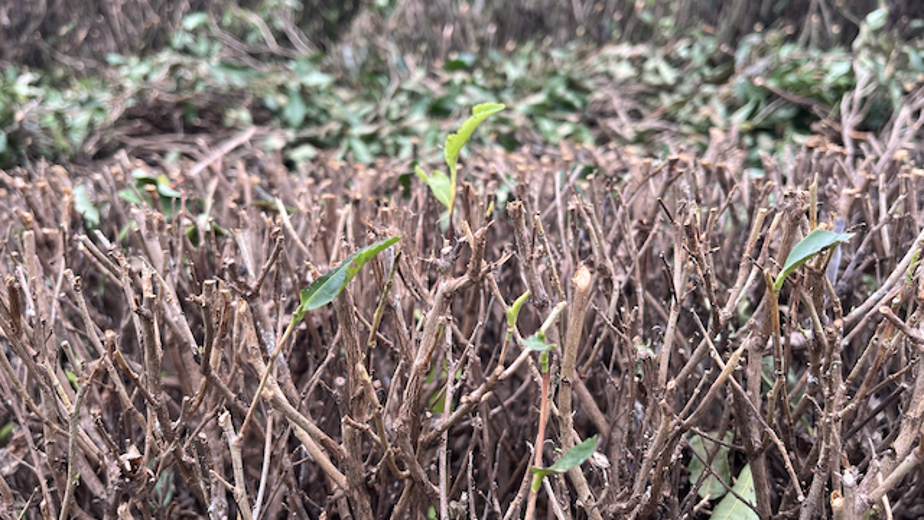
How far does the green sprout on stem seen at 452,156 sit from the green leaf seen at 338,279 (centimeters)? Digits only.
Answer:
9.6
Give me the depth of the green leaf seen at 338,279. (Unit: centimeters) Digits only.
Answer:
27.6
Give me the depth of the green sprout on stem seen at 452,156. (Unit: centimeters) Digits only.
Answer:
34.7
